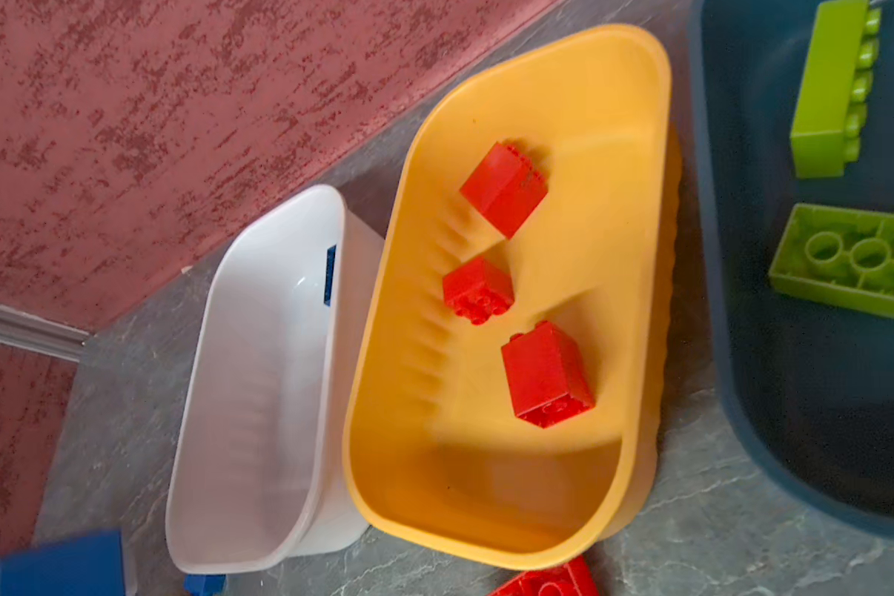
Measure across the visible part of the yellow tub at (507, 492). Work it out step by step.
Actual size ~ 24.6 cm
Edge pixels: (489, 563), (536, 50)
Apparent size = sqrt((536 - 489)**2 + (563 - 50)**2) = 515 px
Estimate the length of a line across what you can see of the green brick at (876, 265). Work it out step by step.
Actual size ~ 3.7 cm
Edge pixels: (867, 312), (888, 213)
Apparent size = sqrt((888 - 867)**2 + (312 - 213)**2) = 101 px
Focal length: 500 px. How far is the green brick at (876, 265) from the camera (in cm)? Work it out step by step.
Distance from the camera = focal length * actual size / apparent size = 500 * 3.7 / 101 = 18.3 cm
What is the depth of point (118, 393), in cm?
62.5
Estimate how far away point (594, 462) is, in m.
0.25
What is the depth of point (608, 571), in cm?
23.9
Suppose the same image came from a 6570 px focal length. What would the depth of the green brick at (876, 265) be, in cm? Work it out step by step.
Distance from the camera = focal length * actual size / apparent size = 6570 * 3.7 / 101 = 240.7 cm
